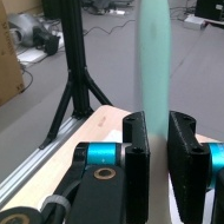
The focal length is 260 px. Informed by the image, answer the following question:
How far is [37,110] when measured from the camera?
1.755 meters

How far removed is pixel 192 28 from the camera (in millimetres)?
2878

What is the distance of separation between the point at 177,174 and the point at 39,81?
2046mm

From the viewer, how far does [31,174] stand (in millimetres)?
1334

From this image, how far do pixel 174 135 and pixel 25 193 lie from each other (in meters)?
0.518

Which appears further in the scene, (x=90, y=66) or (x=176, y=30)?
(x=176, y=30)

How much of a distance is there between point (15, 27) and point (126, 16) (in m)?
1.443

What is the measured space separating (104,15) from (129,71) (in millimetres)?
1404

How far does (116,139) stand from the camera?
0.644 metres

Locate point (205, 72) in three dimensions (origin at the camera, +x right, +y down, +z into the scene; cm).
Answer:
(79.2, -33.3, 211.3)

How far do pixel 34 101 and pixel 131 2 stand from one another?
2415 millimetres

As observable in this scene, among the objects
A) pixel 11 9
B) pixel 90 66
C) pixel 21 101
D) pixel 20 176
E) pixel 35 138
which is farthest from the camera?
pixel 11 9

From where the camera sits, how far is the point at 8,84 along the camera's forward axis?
1.781 m

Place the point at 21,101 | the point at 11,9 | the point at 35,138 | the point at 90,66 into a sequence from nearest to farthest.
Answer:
the point at 35,138, the point at 21,101, the point at 90,66, the point at 11,9

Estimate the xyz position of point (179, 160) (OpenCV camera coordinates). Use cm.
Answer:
(2.3, 1.6, 8.4)

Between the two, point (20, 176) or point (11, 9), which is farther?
point (11, 9)

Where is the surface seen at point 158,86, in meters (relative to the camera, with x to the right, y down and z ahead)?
(0.020, -0.011, 0.108)

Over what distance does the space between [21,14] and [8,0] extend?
0.622m

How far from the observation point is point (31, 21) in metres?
2.319

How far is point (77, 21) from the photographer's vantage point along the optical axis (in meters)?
1.261

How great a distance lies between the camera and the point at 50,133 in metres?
1.490

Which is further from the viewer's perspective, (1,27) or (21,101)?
(21,101)

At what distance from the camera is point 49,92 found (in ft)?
6.295
